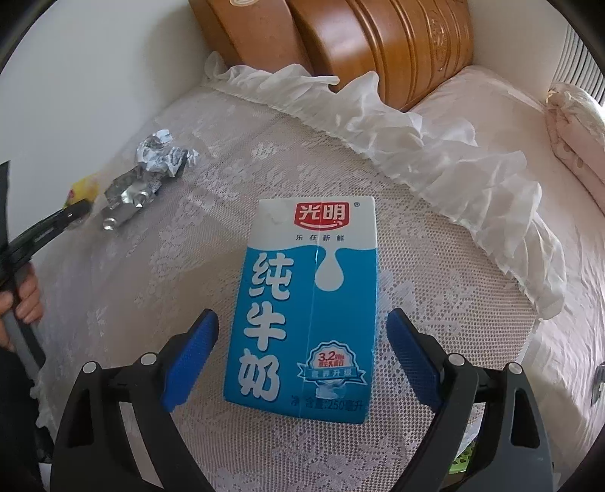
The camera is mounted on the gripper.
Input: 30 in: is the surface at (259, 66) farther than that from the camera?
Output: no
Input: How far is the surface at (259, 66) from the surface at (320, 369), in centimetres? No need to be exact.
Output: about 43 cm
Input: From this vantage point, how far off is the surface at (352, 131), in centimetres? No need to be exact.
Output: about 18 cm
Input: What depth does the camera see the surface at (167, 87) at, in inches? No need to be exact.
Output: about 12 in
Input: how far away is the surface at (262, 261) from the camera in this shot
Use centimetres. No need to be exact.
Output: about 11 cm
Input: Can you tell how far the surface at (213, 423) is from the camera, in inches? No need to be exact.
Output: about 5 in
